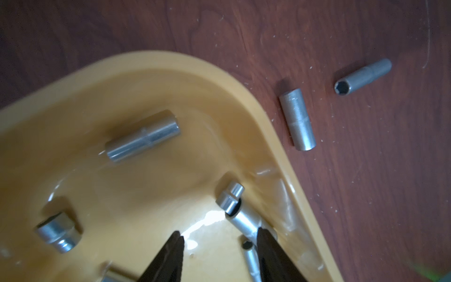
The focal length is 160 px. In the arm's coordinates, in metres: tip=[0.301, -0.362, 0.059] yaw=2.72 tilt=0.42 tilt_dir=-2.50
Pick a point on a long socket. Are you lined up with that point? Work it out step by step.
Long socket: pixel (244, 219)
Spot straight below the gripper: (212, 202)
Offset right in the picture ≈ 0.024 m
Offset up in the picture ≈ -0.009 m
Picture right, in the arm's axes = (cos(yaw), sin(yaw)) = (cos(2.72), sin(2.72)) = (-0.912, 0.409)
Picture up, in the arm's axes = (-sin(yaw), cos(yaw)) = (-0.409, -0.912)
Move = offset right × picture right + offset up × picture up = 0.024 × (-0.912, 0.409) + (-0.009) × (-0.409, -0.912) = (-0.018, 0.018) m
New position = tip + move = (0.301, -0.362) + (-0.018, 0.018) = (0.283, -0.344) m
Length of the move = √((-0.018)² + 0.018²) = 0.025 m
Lined up (within 0.02 m)? 0.025 ≥ 0.02, so no
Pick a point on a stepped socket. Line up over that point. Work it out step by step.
Stepped socket: pixel (232, 196)
Spot straight below the gripper: (212, 202)
Offset right in the picture ≈ 0.014 m
Offset up in the picture ≈ 0.008 m
Picture right, in the arm's axes = (cos(yaw), sin(yaw)) = (cos(2.72), sin(2.72)) = (-0.912, 0.409)
Picture up, in the arm's axes = (-sin(yaw), cos(yaw)) = (-0.409, -0.912)
Move = offset right × picture right + offset up × picture up = 0.014 × (-0.912, 0.409) + 0.008 × (-0.409, -0.912) = (-0.016, -0.002) m
New position = tip + move = (0.301, -0.362) + (-0.016, -0.002) = (0.285, -0.364) m
Length of the move = √((-0.016)² + (-0.002)²) = 0.016 m
Lined up before moving (within 0.02 m)? 0.016 < 0.02, so yes
